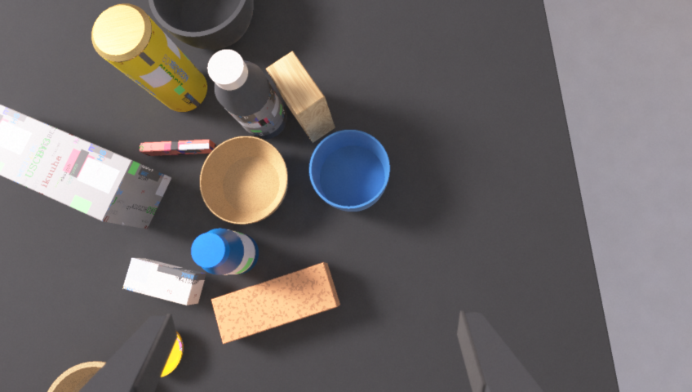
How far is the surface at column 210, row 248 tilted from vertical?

90°

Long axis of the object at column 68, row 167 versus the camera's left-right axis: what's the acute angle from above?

23°

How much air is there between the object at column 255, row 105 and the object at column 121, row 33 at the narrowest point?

48 mm

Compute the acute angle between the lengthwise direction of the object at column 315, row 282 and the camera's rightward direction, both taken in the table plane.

18°

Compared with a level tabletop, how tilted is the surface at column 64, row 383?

74°

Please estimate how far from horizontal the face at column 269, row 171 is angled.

0°

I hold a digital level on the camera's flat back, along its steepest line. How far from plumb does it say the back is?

80°

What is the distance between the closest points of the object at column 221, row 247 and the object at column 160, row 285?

19 mm

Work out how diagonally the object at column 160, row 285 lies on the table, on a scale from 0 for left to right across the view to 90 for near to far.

13°

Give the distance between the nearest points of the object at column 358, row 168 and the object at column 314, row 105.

18 mm

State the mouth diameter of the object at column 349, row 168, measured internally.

73 mm

